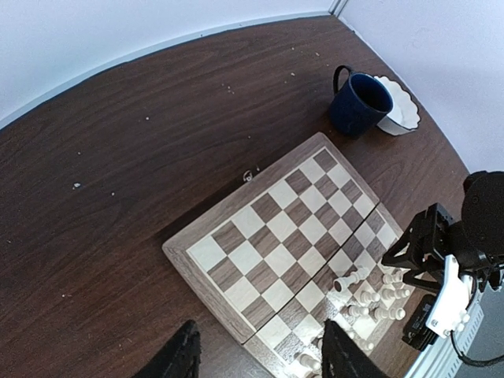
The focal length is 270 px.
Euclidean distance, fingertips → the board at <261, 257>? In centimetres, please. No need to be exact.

21

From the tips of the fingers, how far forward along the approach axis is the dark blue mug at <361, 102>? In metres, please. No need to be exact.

0.33

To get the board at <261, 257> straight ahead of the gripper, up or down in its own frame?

down

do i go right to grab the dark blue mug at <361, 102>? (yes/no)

yes

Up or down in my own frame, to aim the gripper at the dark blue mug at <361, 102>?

up

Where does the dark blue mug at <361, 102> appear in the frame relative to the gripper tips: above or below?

above

